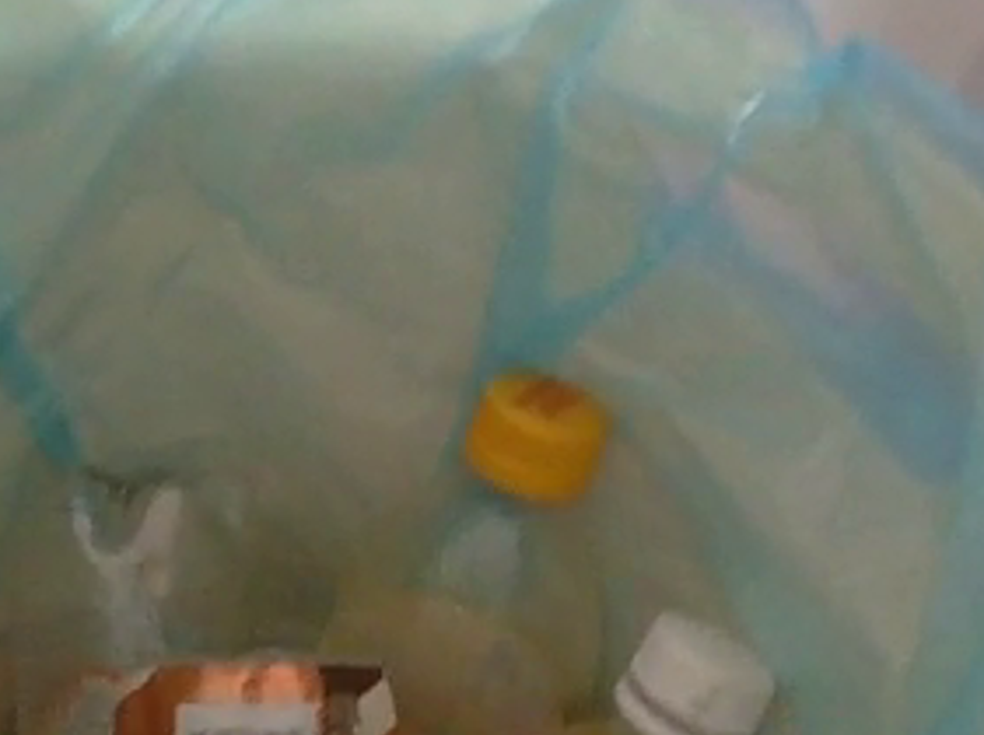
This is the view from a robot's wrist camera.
(1) depth from camera for the white cap at pixel (691, 694)
Answer in inches. A rough figure will do.
Solution: 11 inches
(2) Would the yellow cap at pixel (537, 439) go between two walls 2 inches apart? True or false?
Solution: True
